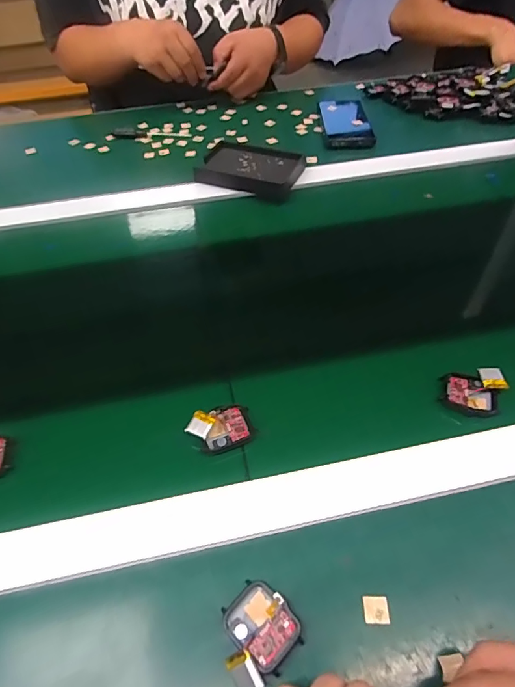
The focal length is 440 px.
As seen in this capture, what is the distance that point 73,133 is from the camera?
2.410ft

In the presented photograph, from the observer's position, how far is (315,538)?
1.762 feet

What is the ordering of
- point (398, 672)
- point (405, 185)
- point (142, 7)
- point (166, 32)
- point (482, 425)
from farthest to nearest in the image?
point (142, 7) > point (166, 32) > point (405, 185) > point (482, 425) > point (398, 672)

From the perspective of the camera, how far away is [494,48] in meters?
0.96

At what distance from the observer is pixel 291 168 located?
624 mm

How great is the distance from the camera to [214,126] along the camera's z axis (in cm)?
74.4

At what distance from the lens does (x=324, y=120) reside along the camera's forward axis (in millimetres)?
731

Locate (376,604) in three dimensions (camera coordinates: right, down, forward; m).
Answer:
(0.078, 0.171, 0.285)

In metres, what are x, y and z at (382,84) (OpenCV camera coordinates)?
(0.235, -0.488, 0.822)

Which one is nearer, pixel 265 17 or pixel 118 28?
pixel 118 28

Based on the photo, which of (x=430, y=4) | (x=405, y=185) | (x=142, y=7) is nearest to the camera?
(x=405, y=185)

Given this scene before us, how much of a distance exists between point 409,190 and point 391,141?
0.14m

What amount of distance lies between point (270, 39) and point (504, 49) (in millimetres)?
548

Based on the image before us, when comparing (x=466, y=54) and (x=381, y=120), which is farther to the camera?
(x=466, y=54)

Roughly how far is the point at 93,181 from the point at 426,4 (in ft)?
2.99

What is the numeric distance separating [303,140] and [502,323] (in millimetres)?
513

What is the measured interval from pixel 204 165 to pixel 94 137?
234 mm

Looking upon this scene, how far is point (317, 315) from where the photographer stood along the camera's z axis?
748 millimetres

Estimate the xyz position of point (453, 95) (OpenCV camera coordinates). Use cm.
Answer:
(33.8, -42.8, 75.0)

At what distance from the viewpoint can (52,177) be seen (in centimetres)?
67.0

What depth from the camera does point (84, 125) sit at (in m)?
0.75

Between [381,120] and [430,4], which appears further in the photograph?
[430,4]

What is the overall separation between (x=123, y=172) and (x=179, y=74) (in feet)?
0.74
